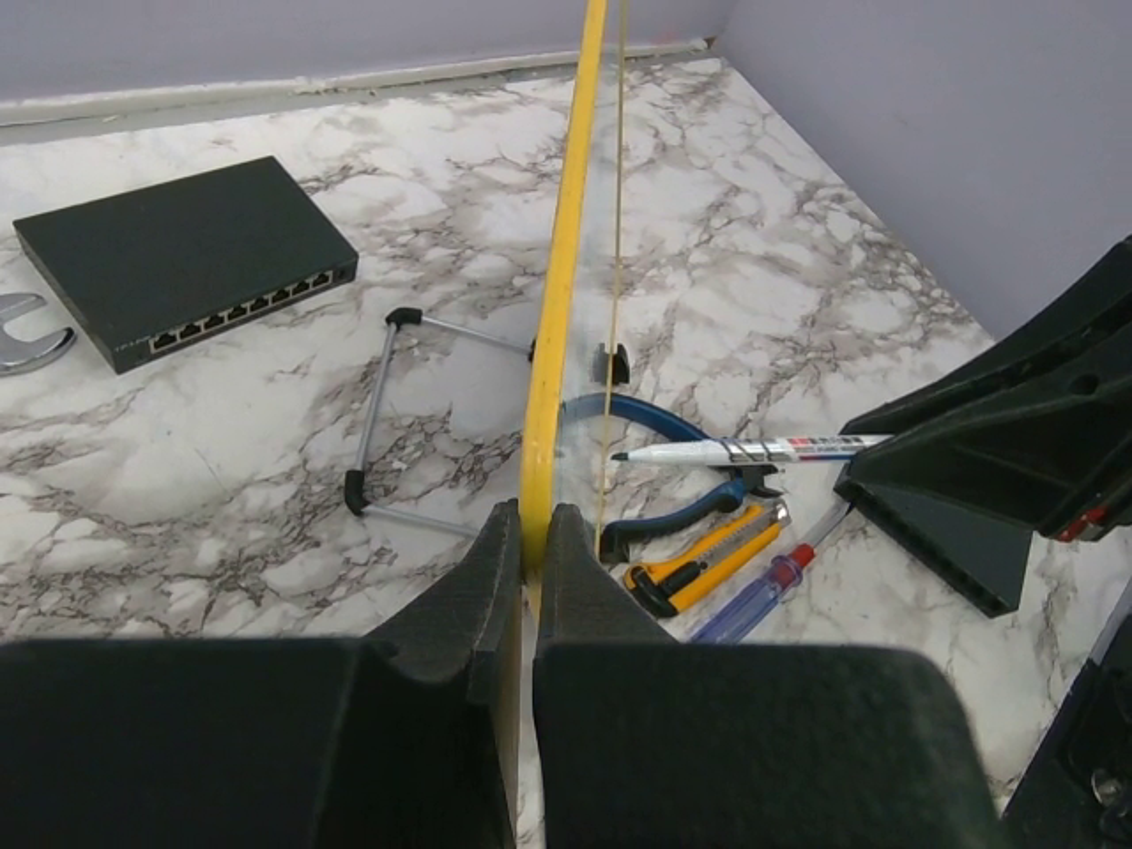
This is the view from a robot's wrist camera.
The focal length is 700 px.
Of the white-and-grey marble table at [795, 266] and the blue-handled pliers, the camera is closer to the blue-handled pliers.
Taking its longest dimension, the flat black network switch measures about 6 inches.
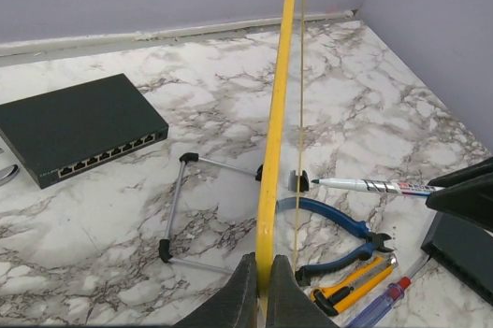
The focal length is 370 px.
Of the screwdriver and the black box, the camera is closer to the screwdriver.
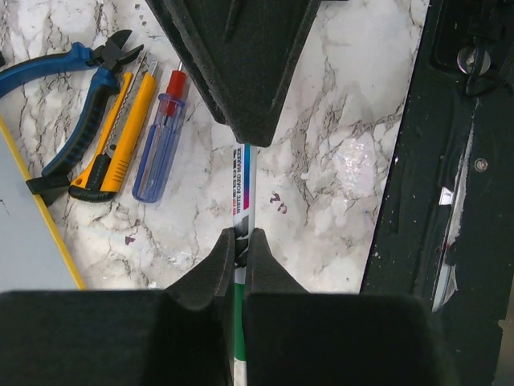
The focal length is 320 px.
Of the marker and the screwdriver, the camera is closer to the marker.
